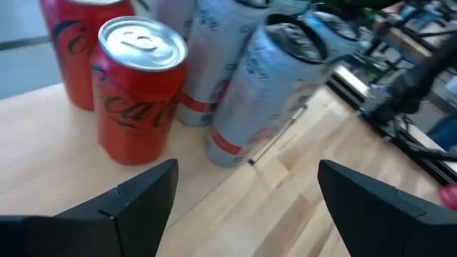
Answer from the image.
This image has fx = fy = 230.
For alignment with the raspberry can near [276, 78], how much vertical motion in the tool frame does the gripper need?
(a) down by 3.4 cm
(b) up by 3.4 cm
b
The red can near [140, 53], left or right of the fingertips, and how much?
(a) right by 6.7 cm
(b) left by 6.7 cm
b
Could you tell me how far to the left or right the raspberry can near [276, 78] is from the fingers?
(a) right by 2.2 cm
(b) left by 2.2 cm
a
Camera frame question: should the TCP go up or down to point at the red can near [140, 53]?
(a) up
(b) down
a
